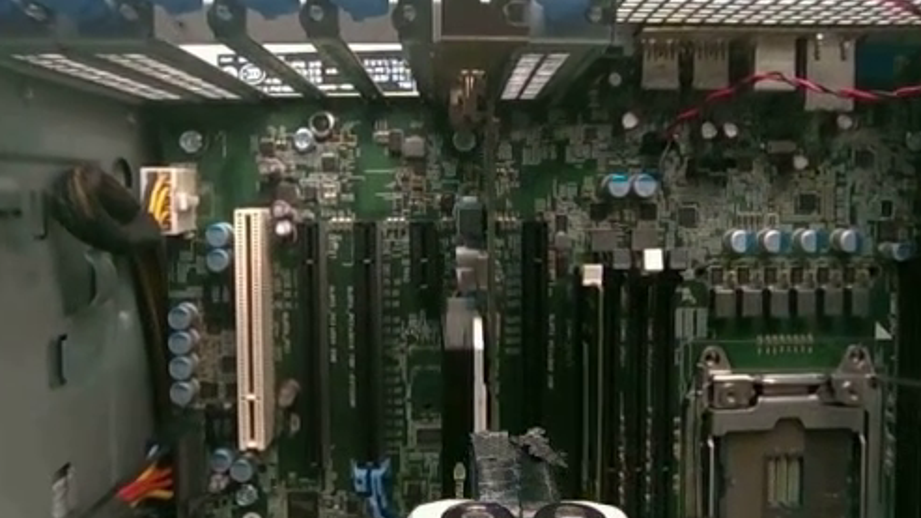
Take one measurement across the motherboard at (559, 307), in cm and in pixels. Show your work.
True size ≈ 27.4 cm
Opposite edges: (170, 289), (897, 324)
Size in the image = √((897 - 170)² + (324 - 289)²) = 728 px
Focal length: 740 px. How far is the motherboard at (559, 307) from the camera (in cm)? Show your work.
Distance from the camera = focal length × true size / size in the image = 740 × 27.4 / 728 = 27.9 cm
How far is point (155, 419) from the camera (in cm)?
27.4
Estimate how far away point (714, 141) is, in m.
0.271
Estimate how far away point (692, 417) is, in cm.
27.2
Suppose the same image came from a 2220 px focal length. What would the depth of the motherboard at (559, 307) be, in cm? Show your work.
Distance from the camera = focal length × true size / size in the image = 2220 × 27.4 / 728 = 83.6 cm
